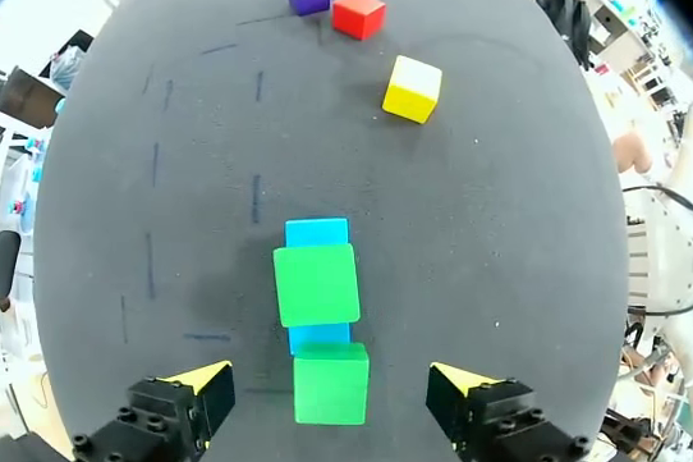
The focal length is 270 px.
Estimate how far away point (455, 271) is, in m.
0.158
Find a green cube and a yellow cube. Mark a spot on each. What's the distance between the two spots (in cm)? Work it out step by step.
Green cube: at (315, 278), depth ~ 10.0 cm
Yellow cube: at (412, 95), depth ~ 13.2 cm
Gap across the image ~ 12.1 cm
Depth gap = 13.2 - 10.0 = 3.2 cm
Total distance = sqrt(gap across the image**2 + depth gap**2) = sqrt(12.1**2 + 3.2**2) = 12.5 cm
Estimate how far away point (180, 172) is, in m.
0.161
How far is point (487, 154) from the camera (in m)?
0.158
